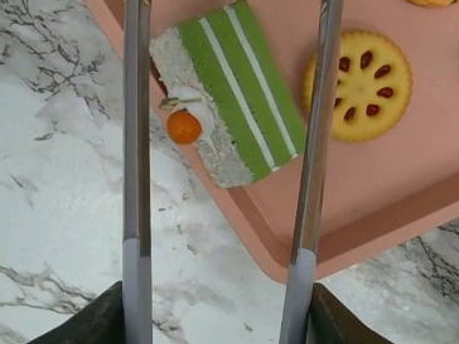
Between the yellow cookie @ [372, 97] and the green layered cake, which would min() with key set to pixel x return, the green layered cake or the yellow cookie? the green layered cake
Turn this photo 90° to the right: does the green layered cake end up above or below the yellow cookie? above
